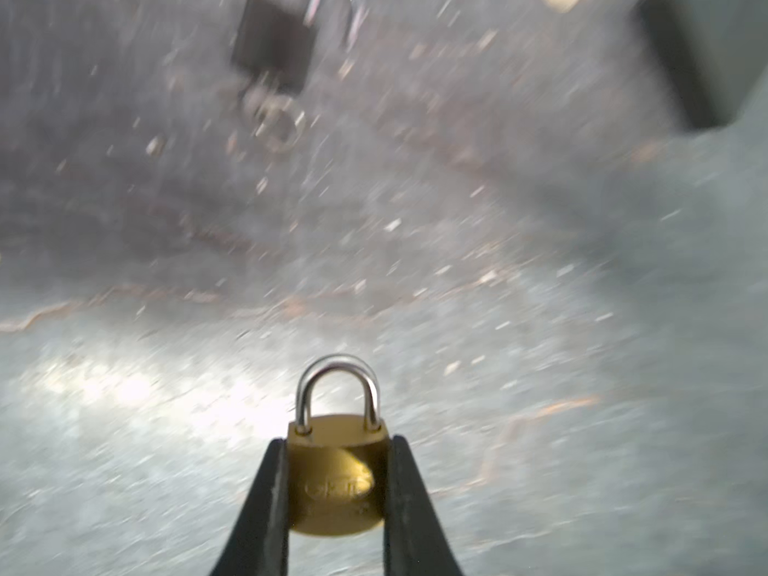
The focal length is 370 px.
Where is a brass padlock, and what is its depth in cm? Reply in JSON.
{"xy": [340, 444], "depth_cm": 8.3}
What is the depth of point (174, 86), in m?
0.154
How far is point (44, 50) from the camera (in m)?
0.138
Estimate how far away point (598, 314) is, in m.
0.261
